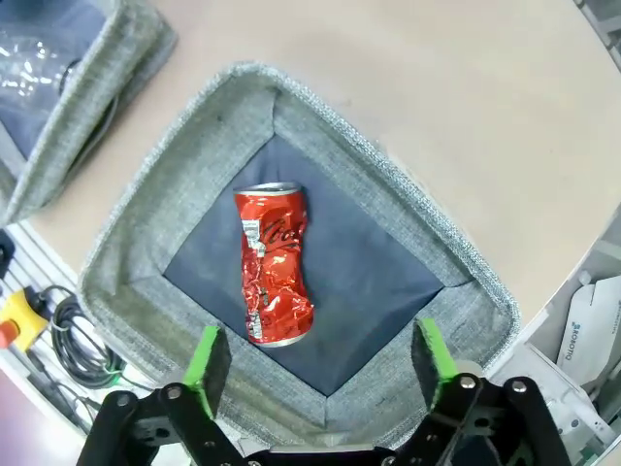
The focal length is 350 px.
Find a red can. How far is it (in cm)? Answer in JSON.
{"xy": [273, 209], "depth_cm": 24.2}
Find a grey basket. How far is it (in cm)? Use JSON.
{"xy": [253, 104], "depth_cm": 25.2}
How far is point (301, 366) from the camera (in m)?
0.317
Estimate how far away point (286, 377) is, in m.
0.317
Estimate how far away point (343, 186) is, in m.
0.280
